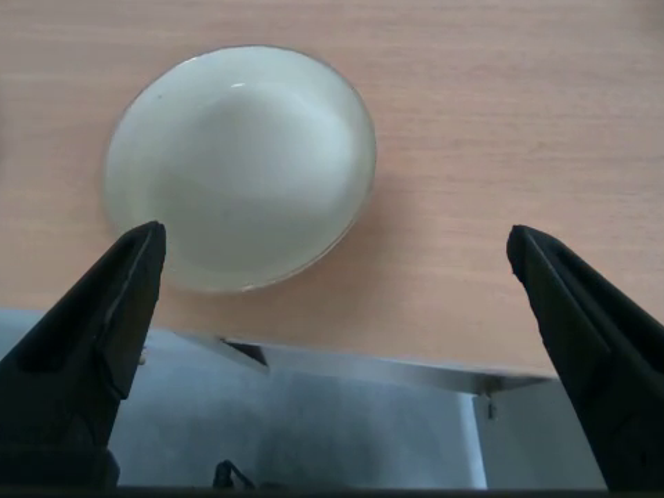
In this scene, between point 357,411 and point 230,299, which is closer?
point 230,299

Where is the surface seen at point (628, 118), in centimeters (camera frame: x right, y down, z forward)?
(16.2, -7.2, 25.6)

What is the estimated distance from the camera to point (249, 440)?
909mm

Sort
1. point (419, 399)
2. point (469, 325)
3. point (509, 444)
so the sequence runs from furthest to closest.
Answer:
point (419, 399) → point (509, 444) → point (469, 325)

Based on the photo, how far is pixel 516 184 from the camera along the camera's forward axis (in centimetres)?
24.2

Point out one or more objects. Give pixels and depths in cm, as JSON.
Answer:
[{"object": "dish", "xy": [240, 165], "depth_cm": 25.2}]

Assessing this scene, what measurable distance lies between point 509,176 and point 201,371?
2.839 feet

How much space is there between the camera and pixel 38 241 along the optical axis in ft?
0.781

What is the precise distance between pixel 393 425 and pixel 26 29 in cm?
85.2

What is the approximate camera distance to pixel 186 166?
0.252 m

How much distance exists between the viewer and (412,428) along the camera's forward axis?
900 millimetres

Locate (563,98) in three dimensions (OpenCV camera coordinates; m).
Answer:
(0.131, -0.085, 0.263)

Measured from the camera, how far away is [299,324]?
0.217 m

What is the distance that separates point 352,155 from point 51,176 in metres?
0.174

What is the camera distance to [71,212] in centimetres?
24.4

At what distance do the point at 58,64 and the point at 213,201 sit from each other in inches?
6.24

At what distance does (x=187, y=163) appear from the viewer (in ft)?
0.831

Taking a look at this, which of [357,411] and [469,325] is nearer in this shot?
[469,325]
